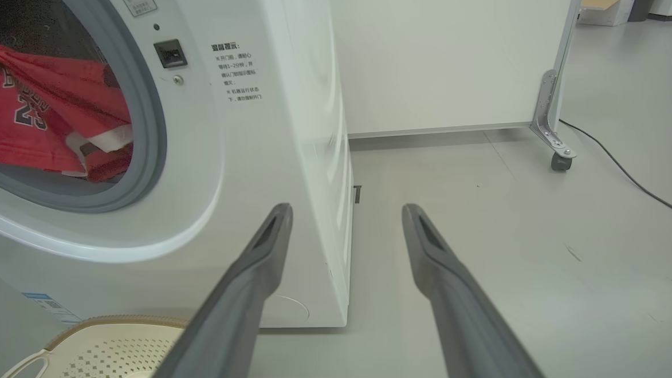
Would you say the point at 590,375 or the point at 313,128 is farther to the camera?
the point at 590,375

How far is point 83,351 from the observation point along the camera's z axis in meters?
0.40

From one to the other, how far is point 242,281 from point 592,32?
2625 mm

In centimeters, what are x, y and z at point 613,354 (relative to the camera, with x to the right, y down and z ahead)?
(40.3, 24.2, 39.4)

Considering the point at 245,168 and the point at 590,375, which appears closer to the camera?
the point at 245,168

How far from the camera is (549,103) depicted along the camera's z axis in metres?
0.78

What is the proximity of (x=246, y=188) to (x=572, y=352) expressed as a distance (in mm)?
516

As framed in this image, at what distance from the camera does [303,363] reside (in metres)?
0.44

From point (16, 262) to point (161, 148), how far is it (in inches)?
13.95

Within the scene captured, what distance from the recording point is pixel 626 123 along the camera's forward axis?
87.4 cm

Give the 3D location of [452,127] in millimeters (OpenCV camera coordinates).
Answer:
(352, -187, 858)

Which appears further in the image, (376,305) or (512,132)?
(512,132)

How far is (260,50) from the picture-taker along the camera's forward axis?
0.20 meters

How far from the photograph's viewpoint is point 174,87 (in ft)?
0.79

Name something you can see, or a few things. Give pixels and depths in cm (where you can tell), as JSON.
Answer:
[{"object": "white wheeled partition", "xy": [554, 153], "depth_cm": 73.6}, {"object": "clothes", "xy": [32, 118]}, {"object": "black cable", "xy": [628, 175]}, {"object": "white washing machine", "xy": [256, 153], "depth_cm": 25.6}]

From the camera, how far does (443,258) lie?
0.08 metres

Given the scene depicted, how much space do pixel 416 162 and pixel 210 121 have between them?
0.69 meters

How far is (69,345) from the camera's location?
383 mm
